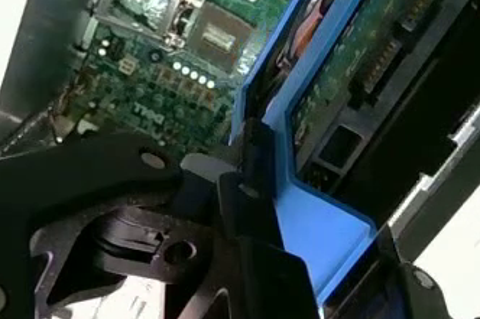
Q1. Can you estimate how wide the processor chip seen at (219, 38) actually is, in mm? Roughly is fine. Leave out the unit.
A1. 41

Q2. Looking at this photo, what's the depth of the processor chip seen at (219, 38), in mm? Roughly is fine. Leave out the unit.
A2. 437

